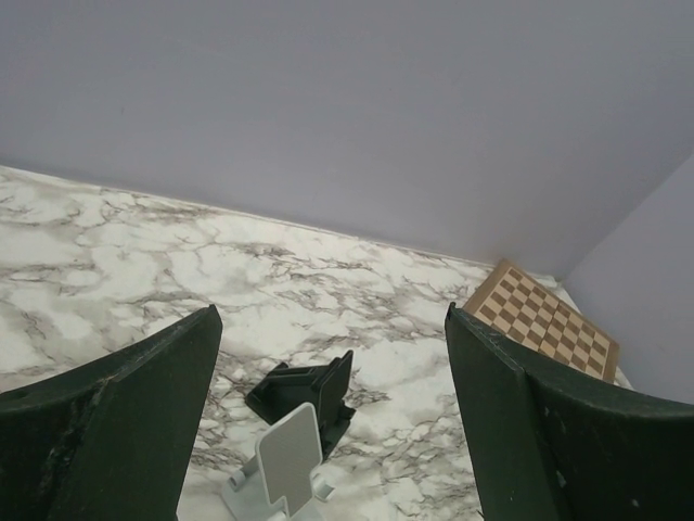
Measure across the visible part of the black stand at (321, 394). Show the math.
Real span ~ 10.3 cm
Opposite edges: (277, 366), (352, 414)
Apparent span = sqrt((352 - 277)**2 + (414 - 366)**2) = 89 px
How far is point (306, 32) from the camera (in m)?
0.550
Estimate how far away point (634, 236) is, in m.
0.893
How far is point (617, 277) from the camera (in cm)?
91.7
